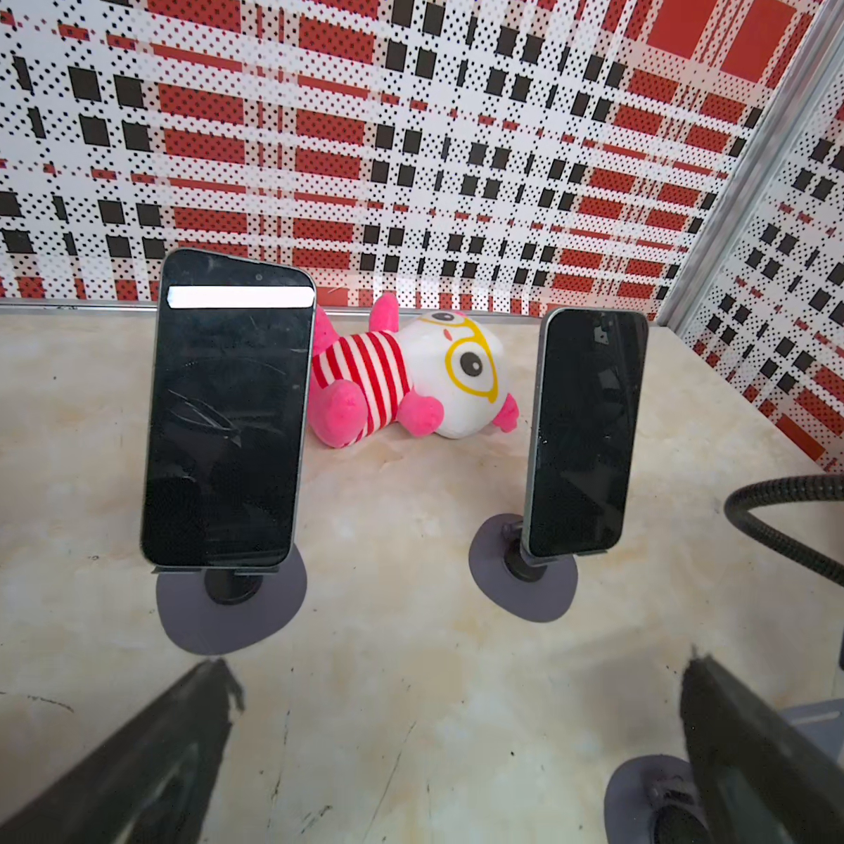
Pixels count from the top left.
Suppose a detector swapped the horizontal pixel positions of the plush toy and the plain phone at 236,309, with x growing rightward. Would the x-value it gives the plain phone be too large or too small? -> Too large.
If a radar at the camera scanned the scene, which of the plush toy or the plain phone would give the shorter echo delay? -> The plain phone.
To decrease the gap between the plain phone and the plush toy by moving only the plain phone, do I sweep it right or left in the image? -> Right.
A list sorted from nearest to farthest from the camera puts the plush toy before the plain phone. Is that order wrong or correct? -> Wrong.
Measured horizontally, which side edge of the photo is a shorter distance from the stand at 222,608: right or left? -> Left.
